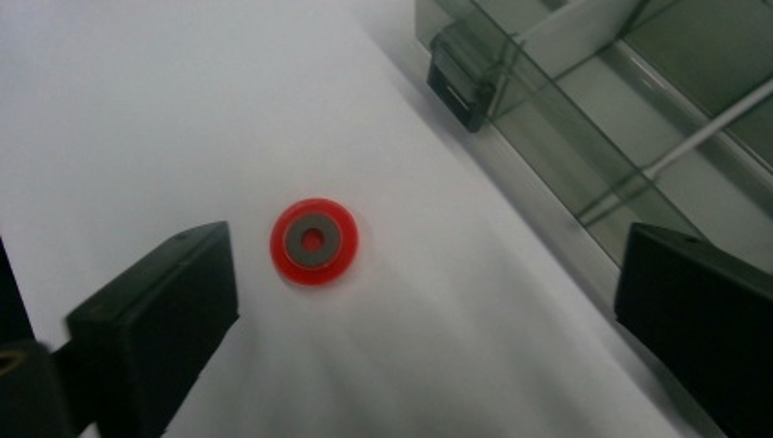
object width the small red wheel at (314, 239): 1.1 in
